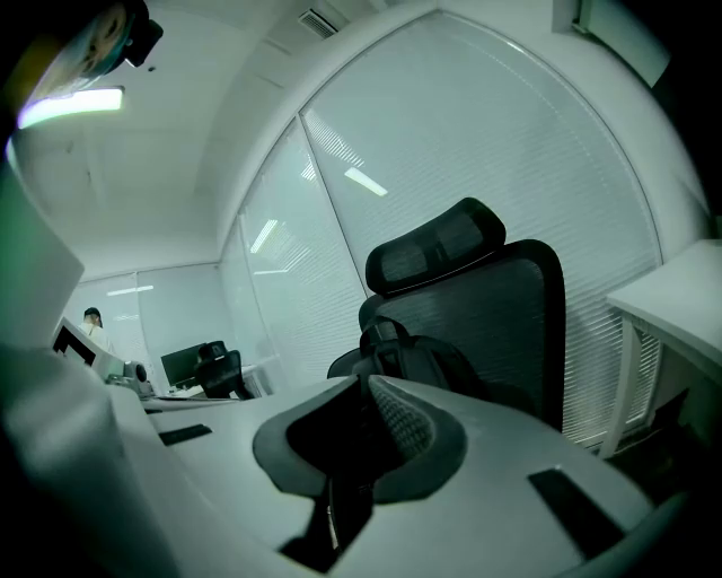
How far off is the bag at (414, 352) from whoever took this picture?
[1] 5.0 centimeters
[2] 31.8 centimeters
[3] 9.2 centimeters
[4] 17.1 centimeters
2
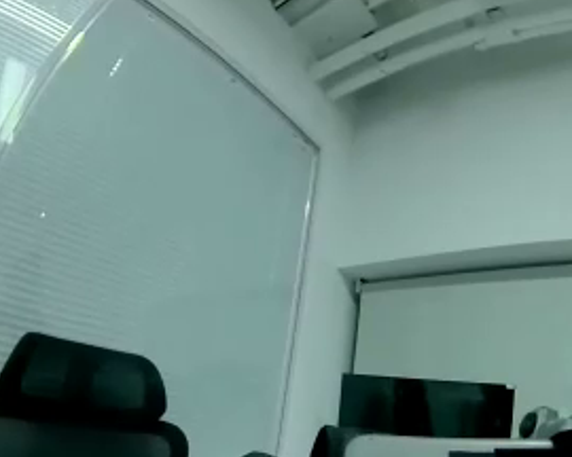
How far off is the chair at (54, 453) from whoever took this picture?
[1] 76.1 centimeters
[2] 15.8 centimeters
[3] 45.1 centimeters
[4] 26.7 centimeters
3
